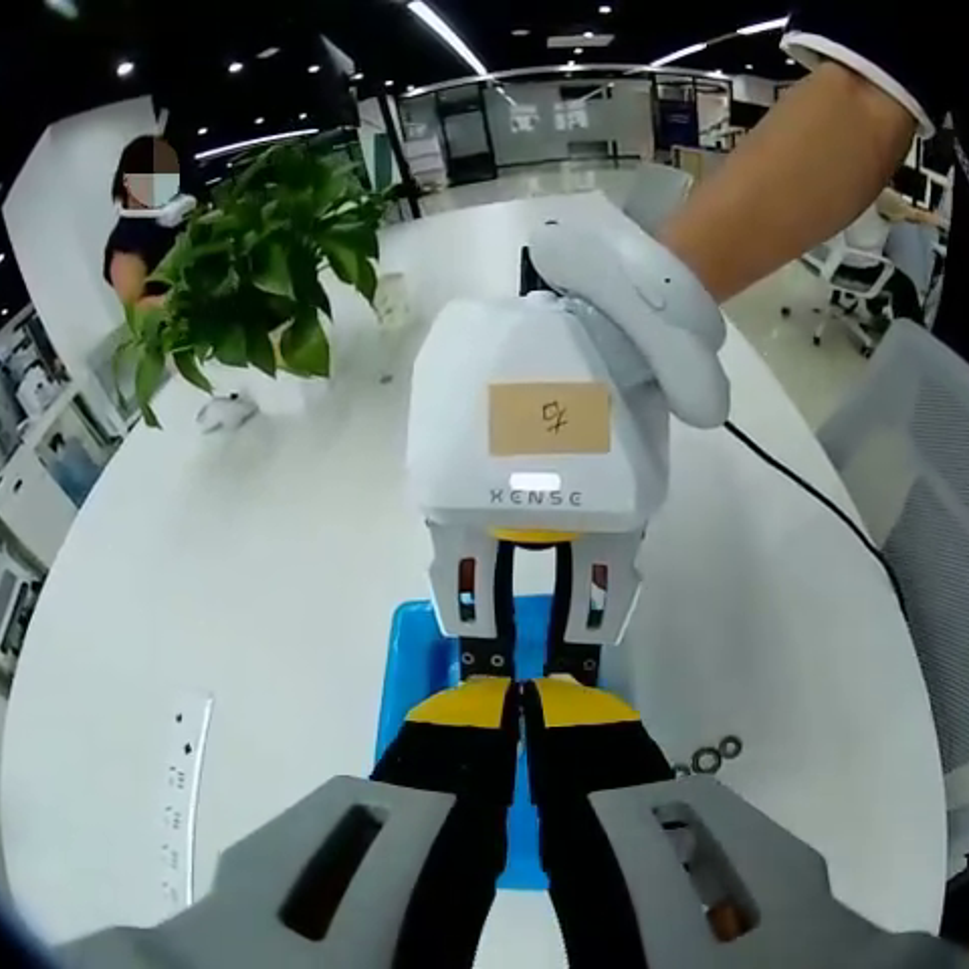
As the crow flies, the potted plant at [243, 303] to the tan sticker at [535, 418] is 0.42 meters.
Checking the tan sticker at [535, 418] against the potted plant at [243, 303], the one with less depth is the tan sticker.
